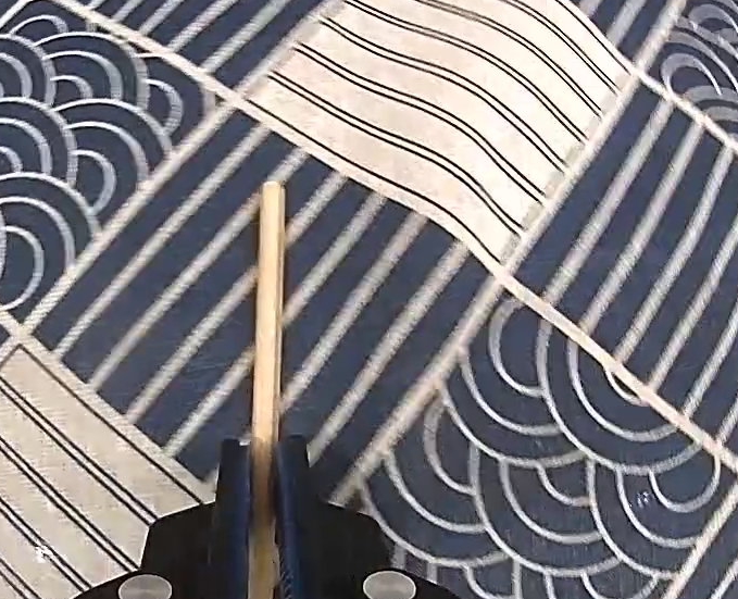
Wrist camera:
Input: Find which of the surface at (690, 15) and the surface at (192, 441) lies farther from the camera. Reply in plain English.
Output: The surface at (690, 15), I'd say.
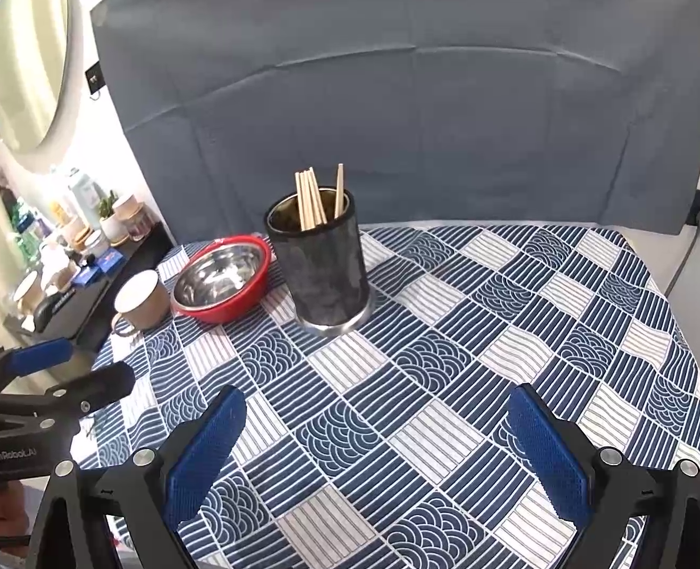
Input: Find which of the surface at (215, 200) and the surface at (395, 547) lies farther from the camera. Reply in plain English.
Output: The surface at (215, 200), I'd say.
